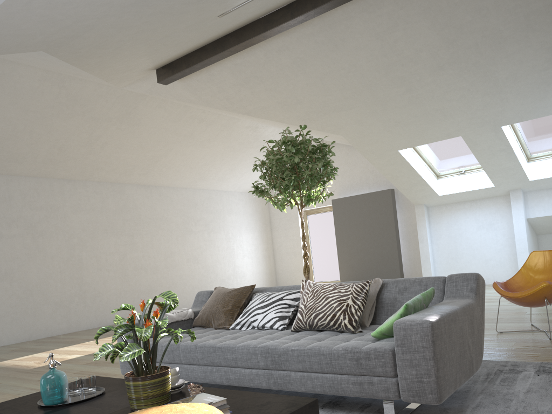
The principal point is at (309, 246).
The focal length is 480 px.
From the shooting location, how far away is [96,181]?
30.2 feet

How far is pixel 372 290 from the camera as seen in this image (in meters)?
3.17

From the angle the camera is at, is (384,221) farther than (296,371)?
Yes

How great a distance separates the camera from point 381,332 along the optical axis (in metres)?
2.56

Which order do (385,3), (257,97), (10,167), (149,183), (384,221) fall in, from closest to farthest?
(385,3)
(257,97)
(10,167)
(149,183)
(384,221)

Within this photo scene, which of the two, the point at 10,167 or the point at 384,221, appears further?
the point at 384,221

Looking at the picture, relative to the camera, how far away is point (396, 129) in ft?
24.1

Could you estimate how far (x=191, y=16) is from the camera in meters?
4.37

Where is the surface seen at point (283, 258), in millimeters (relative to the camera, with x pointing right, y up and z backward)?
(-711, -324, -13165)

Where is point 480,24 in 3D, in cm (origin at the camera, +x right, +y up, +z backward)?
(188, 244, -526)

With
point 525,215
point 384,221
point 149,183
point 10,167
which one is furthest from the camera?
point 384,221

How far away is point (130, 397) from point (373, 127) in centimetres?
614

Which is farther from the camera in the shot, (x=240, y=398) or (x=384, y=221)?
(x=384, y=221)

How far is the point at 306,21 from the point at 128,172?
211 inches

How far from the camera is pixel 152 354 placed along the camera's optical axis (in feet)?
6.74

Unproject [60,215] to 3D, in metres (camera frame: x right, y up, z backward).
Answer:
(-4.46, 0.56, -8.57)

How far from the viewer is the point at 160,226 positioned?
1033 centimetres

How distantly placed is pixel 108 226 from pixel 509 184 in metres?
7.56

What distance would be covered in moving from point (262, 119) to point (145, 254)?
164 inches

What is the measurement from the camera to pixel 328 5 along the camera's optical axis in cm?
499

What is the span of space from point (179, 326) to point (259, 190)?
4.33ft

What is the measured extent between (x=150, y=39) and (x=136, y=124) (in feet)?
12.0

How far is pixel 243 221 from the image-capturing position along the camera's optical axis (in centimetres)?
1248
